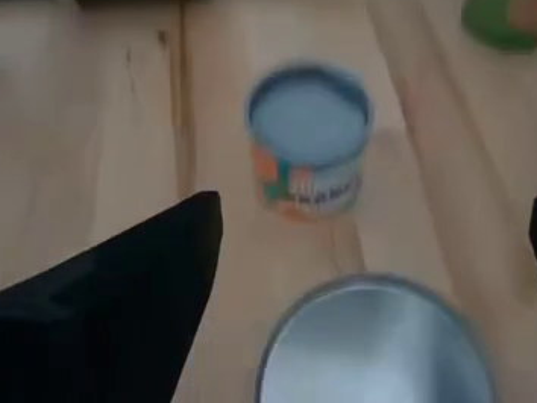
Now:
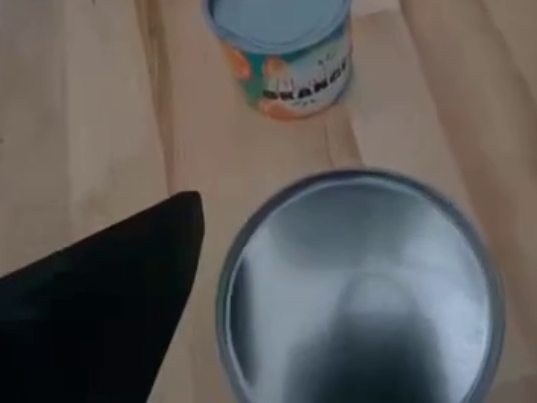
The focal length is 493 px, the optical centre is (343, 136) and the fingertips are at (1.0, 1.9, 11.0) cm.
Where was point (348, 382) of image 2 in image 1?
out of view
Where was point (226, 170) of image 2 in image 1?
[239, 262]
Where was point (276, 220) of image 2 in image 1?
[303, 319]
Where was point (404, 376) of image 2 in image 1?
out of view
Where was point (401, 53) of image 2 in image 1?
[405, 171]
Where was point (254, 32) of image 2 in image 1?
[286, 142]
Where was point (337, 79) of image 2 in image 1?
[348, 190]
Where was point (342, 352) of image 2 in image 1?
out of view
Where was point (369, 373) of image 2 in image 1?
out of view
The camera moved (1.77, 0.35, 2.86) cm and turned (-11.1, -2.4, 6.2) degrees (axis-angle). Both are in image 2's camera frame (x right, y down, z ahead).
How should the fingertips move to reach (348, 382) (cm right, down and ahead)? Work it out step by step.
Match in image 1: out of view, so can't triangulate
Estimated depth ≈ 11.1 cm
Right of the camera = (x − centre x) × depth ÷ focal length = (348 − 343) × 11.1 ÷ 493 = 0.1 cm
Down from the camera = (y − centre y) × depth ÷ focal length = (382 − 136) × 11.1 ÷ 493 = 5.5 cm
From the fingertips = (right, down, depth) − fingertips = (0.1, 5.5, 11.1) − (1.0, 1.9, 11.0) = (-0.9, 3.6, 0.1) cm
Between the fingers? no
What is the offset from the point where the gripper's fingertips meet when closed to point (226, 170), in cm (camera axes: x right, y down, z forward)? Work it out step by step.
Match in image 1: (239, 262)
Lens distortion: small
Corrected for the turn = (239, 262) rotated by (11.1, 2.4, -6.2) degrees = (272, 172)
Parallax in x = 272 − 226 = 46 px
Pixels from centre = 272 − 343 = -71 px
Depth = (focal length × move right − pixels from centre × move ahead) ÷ parallax = (493 × 1.77 − (-71) × 2.86) ÷ 46 = (872.61 − (-203.06)) ÷ 46 = 1075.67 ÷ 46 = 23.4 cm
Right of the camera = (x − centre x) × depth ÷ focal length = (226 − 343) × 23.4 ÷ 493 = -5.6 cm
Down from the camera = (y − centre y) × depth ÷ focal length = (170 − 136) × 23.4 ÷ 493 = 1.6 cm
From the fingertips = (right, down, depth) − fingertips = (-5.6, 1.6, 23.4) − (1.0, 1.9, 11.0) = (-6.6, -0.3, 12.4) cm
Between the fingers? no
